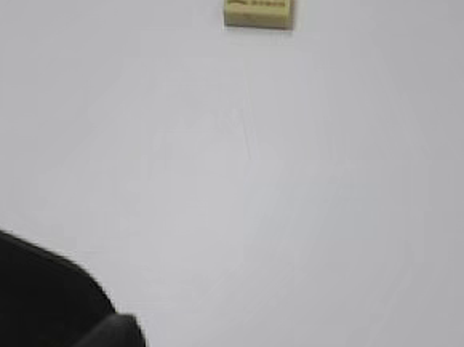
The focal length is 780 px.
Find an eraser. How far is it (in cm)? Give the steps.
Position in the image: (255, 0)
Edge pixels: (224, 0), (292, 4)
Size in pixels = √((292 − 224)² + (4 − 0)²) = 68 px
Real size ≈ 3.2 cm
Distance = focal length × real size / size in pixels = 780 × 3.2 / 68 = 36.7 cm
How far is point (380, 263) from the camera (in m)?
0.33
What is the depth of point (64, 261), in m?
0.33
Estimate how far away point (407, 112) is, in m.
0.36
